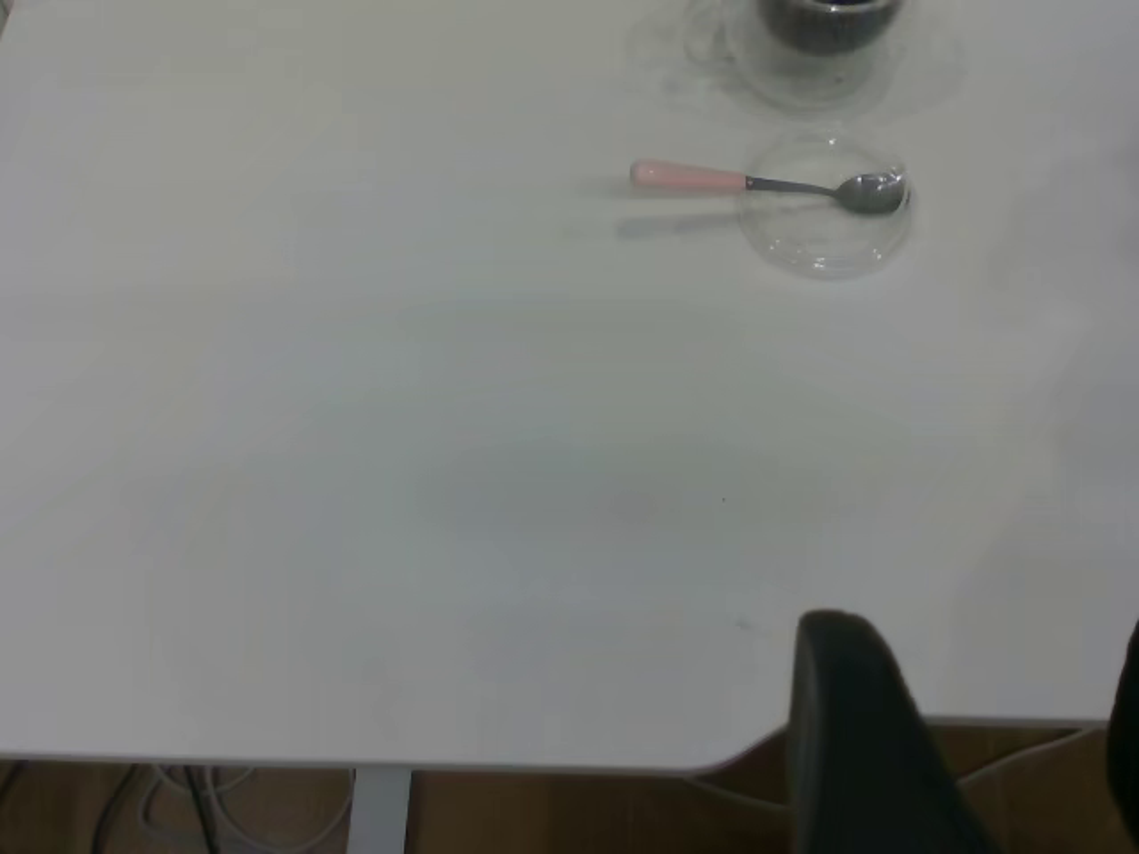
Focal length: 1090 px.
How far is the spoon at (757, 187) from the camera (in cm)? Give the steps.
Physical span: about 13.8 cm
Opposite edges: (632, 181), (904, 194)
Apparent span = sqrt((904 - 632)^2 + (194 - 181)^2) = 272 px
Depth = focal length * physical span / apparent span = 1090 * 13.8 / 272 = 55.3 cm
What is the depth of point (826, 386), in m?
0.519
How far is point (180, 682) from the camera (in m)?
0.467
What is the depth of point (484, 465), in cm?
50.7
